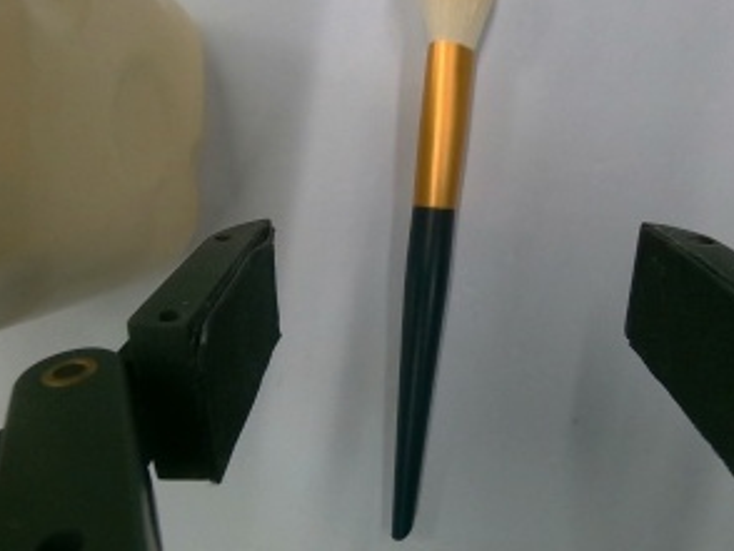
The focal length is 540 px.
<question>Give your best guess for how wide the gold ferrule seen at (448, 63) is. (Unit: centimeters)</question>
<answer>1.4 cm</answer>
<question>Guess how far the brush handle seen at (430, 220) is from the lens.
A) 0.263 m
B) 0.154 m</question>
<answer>B) 0.154 m</answer>
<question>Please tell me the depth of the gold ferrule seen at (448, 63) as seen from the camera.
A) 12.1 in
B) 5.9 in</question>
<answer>B) 5.9 in</answer>
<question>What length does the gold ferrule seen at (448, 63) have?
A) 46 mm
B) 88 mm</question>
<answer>A) 46 mm</answer>
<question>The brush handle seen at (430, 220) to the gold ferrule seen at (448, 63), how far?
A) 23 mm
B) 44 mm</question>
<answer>B) 44 mm</answer>
